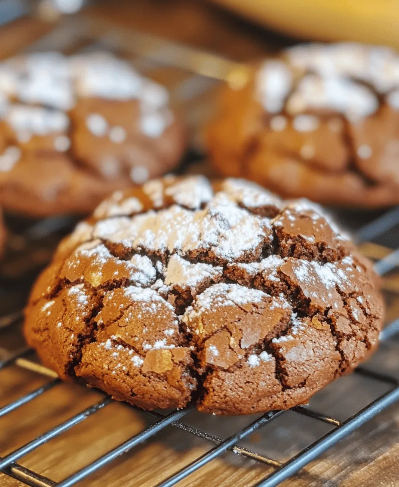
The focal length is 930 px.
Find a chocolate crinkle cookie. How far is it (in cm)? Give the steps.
Pixel: (204, 298)
Opposite edges: (32, 298), (379, 300)
Size in the image = √((379 − 32)² + (300 − 298)²) = 347 px
True size ≈ 6.7 cm
Depth = focal length × true size ÷ size in the image = 930 × 6.7 ÷ 347 = 18.0 cm
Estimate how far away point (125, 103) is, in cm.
24.4
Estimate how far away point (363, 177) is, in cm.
22.9
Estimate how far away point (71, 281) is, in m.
0.184
